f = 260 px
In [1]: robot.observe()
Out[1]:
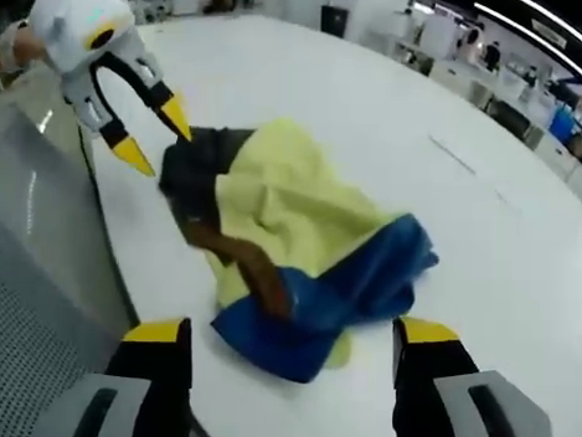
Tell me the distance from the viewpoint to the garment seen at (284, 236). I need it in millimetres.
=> 231 millimeters
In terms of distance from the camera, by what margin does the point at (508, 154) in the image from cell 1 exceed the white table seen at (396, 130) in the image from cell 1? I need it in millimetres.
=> 84 millimeters
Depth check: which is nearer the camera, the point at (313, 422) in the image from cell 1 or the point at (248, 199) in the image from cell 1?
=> The point at (313, 422) in the image from cell 1
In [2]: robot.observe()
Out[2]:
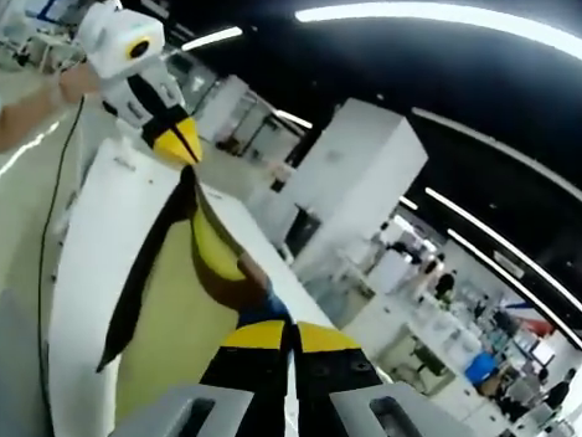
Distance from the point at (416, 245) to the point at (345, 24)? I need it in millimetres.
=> 4323 millimeters
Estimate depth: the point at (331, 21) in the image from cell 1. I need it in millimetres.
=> 1966 millimeters
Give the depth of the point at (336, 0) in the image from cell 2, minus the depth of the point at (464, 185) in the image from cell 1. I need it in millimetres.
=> 1564 millimeters
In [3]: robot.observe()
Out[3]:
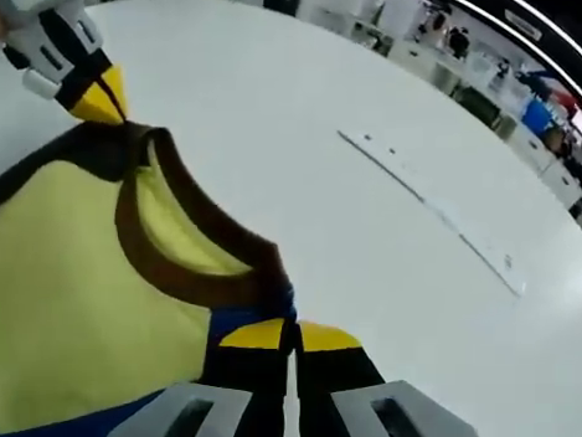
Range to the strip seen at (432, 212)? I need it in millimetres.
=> 244 millimeters
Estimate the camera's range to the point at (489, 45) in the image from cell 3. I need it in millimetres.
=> 4610 millimeters
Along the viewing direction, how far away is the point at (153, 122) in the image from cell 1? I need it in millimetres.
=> 373 millimeters
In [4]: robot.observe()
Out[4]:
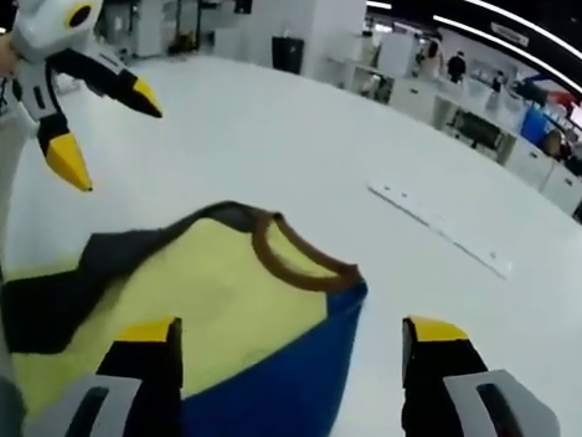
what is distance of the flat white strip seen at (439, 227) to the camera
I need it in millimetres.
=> 384 millimeters
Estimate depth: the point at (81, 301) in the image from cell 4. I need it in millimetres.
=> 187 millimeters
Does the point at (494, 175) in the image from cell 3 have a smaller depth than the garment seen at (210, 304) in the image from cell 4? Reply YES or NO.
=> NO
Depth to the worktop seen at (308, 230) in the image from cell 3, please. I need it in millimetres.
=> 191 millimeters
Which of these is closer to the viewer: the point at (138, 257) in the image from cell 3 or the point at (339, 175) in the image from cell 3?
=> The point at (138, 257) in the image from cell 3
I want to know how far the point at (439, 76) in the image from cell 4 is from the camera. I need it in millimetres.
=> 3745 millimeters
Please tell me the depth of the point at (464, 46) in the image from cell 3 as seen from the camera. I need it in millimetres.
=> 3955 millimeters
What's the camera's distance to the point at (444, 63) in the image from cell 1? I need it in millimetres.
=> 1725 millimeters
